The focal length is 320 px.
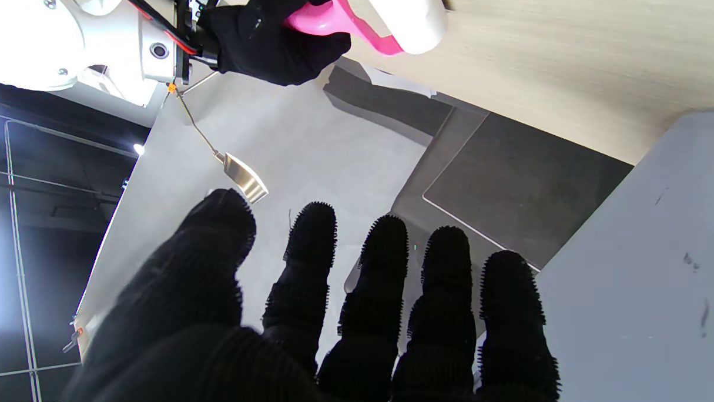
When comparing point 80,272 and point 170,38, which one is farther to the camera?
point 80,272

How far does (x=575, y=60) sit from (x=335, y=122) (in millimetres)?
552

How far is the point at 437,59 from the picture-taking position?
1.237ft

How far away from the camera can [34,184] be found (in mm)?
3398

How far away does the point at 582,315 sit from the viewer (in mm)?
200

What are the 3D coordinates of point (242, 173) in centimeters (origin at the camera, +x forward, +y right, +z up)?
(86.9, -31.5, 7.5)

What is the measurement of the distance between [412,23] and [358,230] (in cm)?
39.6

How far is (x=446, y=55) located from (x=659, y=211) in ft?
0.80

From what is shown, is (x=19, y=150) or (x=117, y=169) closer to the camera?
(x=19, y=150)

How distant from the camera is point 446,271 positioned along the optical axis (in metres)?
0.12

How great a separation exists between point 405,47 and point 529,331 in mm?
238

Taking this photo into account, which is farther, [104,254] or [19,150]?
[19,150]

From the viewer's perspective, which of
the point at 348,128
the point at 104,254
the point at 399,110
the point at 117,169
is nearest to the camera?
the point at 399,110

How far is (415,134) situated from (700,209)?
0.46 metres

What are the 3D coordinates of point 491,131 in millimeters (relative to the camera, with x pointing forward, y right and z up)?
(523, 213, 110)

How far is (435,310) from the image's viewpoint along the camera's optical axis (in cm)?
11.6

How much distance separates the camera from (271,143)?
2.703ft

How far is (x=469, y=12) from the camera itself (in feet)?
0.84

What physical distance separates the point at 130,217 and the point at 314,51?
99.4cm

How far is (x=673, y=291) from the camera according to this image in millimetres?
165

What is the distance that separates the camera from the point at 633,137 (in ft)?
0.96

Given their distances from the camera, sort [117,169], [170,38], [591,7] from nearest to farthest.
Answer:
[591,7], [170,38], [117,169]

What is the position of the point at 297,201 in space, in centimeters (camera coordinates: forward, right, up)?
(71.0, -13.3, -0.1)
